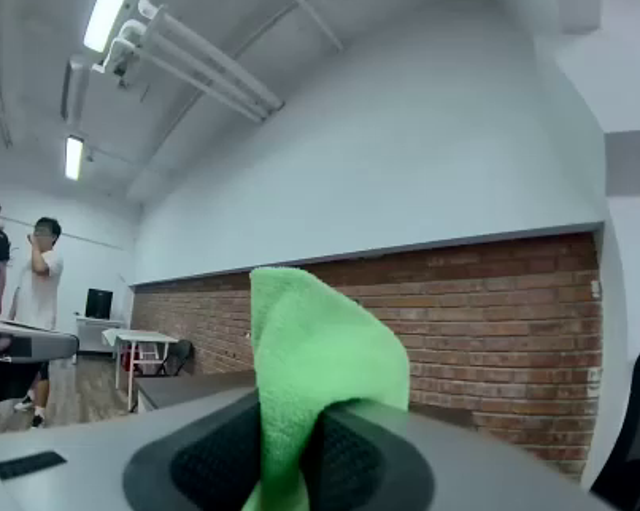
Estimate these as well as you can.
nearer of the spot at (x=240, y=341) and the spot at (x=240, y=167)	spot at (x=240, y=341)
camera-to-spot at (x=426, y=384) distance (m)	0.90
depth reading for the spot at (x=97, y=207) (m)	3.35
deeper of the spot at (x=205, y=265) and the spot at (x=281, y=446)	spot at (x=205, y=265)
the spot at (x=81, y=216) z distance from camera (m)	3.09
